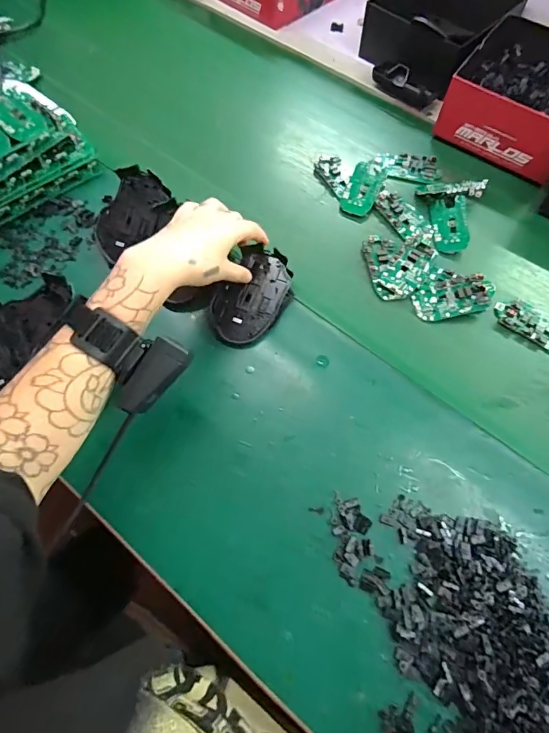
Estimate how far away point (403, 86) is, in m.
0.67
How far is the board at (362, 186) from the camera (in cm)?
58.7
